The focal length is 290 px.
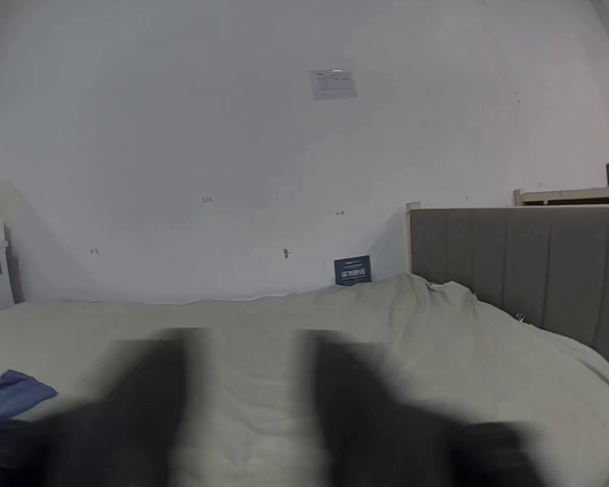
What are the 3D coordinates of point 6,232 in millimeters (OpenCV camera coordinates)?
(-1800, 3, 1114)

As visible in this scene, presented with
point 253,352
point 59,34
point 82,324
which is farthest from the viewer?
point 59,34

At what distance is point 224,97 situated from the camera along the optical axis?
1.229m

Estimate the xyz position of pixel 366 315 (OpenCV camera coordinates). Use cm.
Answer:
(20.1, 23.1, 90.6)

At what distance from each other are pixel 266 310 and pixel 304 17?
1464 millimetres

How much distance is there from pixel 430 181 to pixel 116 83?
175.2 centimetres

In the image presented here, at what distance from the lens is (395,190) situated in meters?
1.381

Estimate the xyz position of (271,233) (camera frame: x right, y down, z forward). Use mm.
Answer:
(-150, -47, 1324)

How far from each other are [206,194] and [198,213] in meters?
0.099

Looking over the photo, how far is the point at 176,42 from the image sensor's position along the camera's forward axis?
1.157 meters

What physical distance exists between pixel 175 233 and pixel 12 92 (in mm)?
1578

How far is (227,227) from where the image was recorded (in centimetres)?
129.5

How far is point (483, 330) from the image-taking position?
2.067ft

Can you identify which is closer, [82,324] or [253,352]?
[253,352]

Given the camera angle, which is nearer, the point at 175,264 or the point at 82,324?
the point at 82,324

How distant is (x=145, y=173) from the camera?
1.217 meters

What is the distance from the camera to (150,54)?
1.144 metres

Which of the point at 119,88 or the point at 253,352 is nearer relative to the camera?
the point at 253,352

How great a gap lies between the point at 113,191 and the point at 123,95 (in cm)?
52.1

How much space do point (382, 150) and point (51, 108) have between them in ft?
6.168

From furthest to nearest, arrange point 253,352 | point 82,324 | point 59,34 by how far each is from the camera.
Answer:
point 59,34
point 82,324
point 253,352

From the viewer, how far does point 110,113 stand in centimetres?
115.3

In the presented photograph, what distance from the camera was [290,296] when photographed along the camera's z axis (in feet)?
4.056
